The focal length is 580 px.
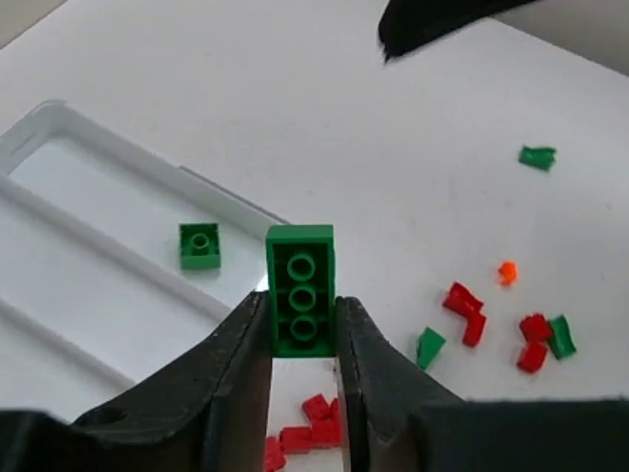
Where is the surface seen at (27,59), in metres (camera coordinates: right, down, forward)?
(-0.283, -0.173, 0.573)

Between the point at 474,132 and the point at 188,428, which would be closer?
the point at 188,428

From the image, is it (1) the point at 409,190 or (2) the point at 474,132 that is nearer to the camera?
(1) the point at 409,190

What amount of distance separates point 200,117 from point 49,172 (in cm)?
14.8

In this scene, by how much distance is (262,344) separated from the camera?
0.107 m

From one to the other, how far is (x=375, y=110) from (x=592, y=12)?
1.081 ft

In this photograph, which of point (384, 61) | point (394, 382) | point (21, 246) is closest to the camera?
point (394, 382)

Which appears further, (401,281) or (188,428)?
(401,281)

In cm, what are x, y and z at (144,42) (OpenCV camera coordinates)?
(-17.9, -20.3, 61.1)

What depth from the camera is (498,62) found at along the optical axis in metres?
0.677

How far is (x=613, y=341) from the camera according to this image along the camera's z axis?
49.3 centimetres

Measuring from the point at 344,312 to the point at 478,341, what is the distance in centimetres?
37.2

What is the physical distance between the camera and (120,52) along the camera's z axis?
1.961 ft

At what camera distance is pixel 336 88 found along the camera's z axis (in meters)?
0.615

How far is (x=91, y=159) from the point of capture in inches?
20.12

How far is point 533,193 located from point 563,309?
12.8 cm

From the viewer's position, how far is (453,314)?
1.595ft

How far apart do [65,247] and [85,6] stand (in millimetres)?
309

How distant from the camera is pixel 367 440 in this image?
0.040 metres

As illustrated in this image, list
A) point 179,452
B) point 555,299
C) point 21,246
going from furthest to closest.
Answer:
1. point 555,299
2. point 21,246
3. point 179,452

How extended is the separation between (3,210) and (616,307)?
1.744 feet

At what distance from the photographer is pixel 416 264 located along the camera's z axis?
0.509m

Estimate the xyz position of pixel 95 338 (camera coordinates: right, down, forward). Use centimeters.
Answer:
(-16.2, 7.6, 42.8)
